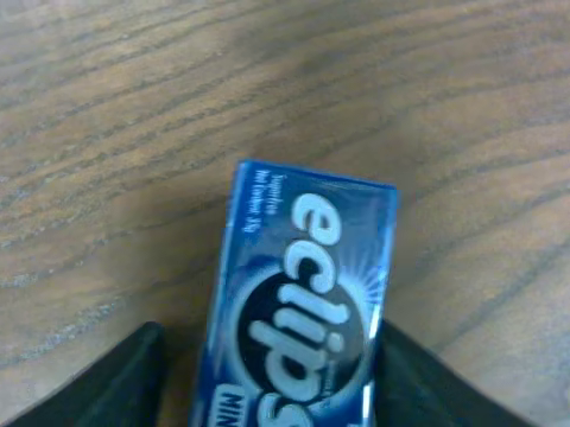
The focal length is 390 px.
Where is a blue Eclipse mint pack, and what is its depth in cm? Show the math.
Pixel: (296, 304)
Edges: (215, 292), (382, 318)
Span in pixels = sqrt((382 - 215)^2 + (318 - 292)^2) = 169 px
True span ≈ 3.4 cm
Depth = focal length * true span / span in pixels = 390 * 3.4 / 169 = 7.8 cm
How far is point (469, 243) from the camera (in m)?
0.105
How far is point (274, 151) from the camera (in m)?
0.109
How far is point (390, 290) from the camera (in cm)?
10.2
